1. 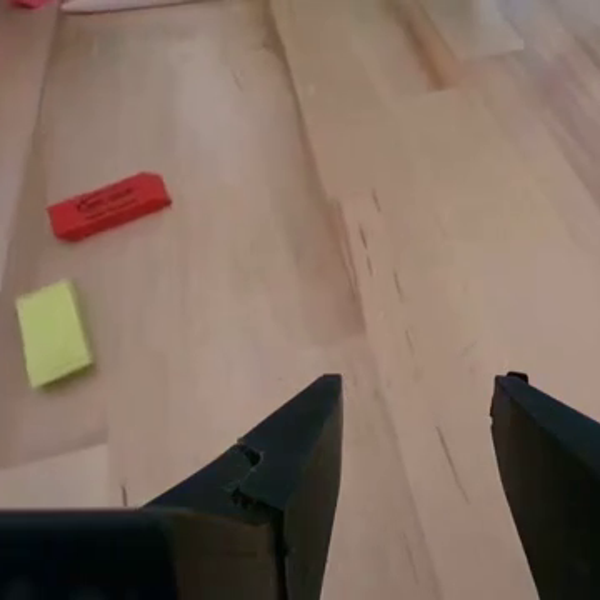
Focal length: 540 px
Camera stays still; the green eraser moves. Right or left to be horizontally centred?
Right
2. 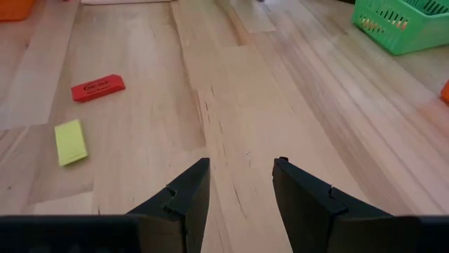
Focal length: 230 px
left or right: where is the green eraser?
Left
